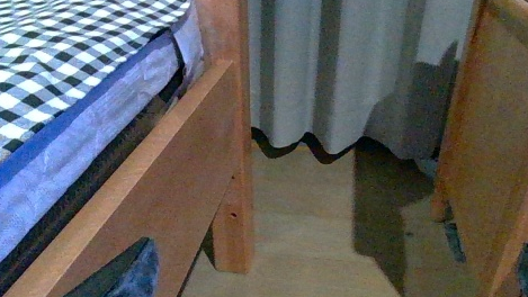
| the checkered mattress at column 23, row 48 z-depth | 29 cm |
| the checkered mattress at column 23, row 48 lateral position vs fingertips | left by 19 cm |
